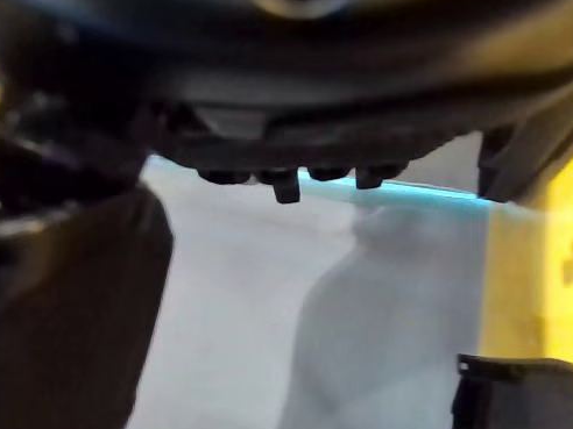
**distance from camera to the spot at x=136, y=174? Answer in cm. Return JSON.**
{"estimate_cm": 5.9}

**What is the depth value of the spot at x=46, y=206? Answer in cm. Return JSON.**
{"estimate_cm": 4.4}

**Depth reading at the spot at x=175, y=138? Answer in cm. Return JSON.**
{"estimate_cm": 6.3}

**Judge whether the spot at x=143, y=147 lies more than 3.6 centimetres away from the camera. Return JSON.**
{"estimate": true}

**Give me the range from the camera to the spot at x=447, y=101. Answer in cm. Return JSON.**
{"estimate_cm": 5.8}

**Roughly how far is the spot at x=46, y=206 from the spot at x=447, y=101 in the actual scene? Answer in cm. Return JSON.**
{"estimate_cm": 6.0}

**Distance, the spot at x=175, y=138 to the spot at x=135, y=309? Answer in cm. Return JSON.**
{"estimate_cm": 3.1}

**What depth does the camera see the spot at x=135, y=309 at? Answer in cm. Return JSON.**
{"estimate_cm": 6.1}

